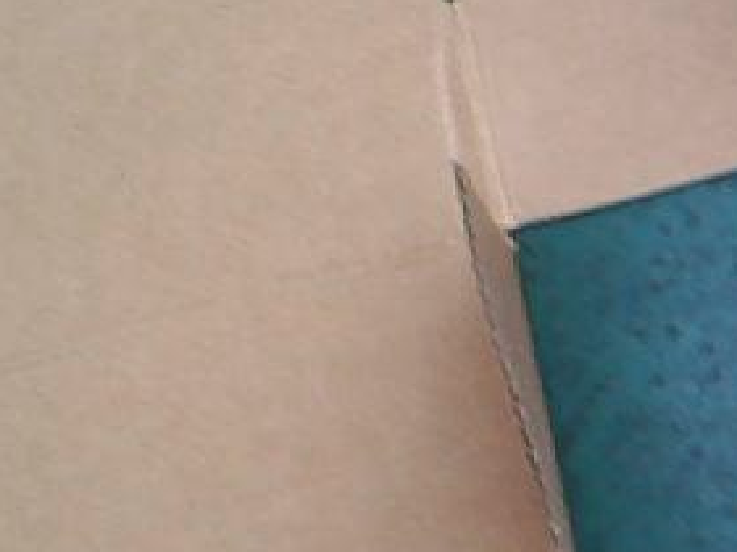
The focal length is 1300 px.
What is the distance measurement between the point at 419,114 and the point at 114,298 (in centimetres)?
9.6

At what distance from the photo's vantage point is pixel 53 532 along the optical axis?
35.1 cm

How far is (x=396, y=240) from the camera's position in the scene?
33.1 centimetres

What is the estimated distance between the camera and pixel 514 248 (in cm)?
32.0

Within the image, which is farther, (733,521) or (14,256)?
(14,256)

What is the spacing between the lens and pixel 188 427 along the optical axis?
0.342m

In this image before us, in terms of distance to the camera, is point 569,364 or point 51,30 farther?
point 51,30

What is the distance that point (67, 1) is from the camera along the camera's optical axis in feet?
1.243

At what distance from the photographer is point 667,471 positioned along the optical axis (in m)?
0.298

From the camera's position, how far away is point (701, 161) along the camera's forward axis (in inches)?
12.06

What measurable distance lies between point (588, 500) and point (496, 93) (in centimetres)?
10.5

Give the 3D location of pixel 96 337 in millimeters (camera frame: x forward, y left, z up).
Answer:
(357, 72, -17)

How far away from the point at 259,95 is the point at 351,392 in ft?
0.276

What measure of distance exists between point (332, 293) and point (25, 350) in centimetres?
8.9

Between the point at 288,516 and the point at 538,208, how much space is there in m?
0.099

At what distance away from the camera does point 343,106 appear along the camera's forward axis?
0.343m

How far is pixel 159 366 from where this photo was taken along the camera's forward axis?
34.9 centimetres

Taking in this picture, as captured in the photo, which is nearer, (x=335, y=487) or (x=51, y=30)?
(x=335, y=487)

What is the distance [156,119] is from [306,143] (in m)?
0.044

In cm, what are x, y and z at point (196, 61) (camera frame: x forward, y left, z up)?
(36.1, 4.5, 5.7)

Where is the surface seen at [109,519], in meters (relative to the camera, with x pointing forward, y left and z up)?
(0.346, 0.067, -0.063)
